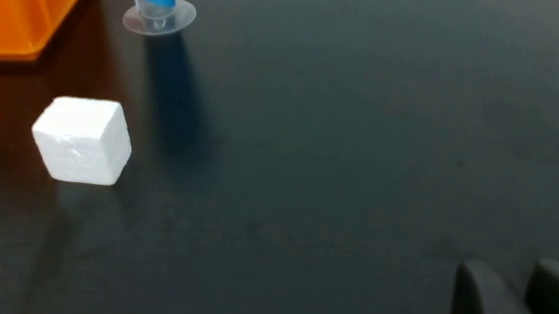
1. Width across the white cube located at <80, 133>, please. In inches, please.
1.8 inches
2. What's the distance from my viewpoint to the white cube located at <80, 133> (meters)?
0.284 meters
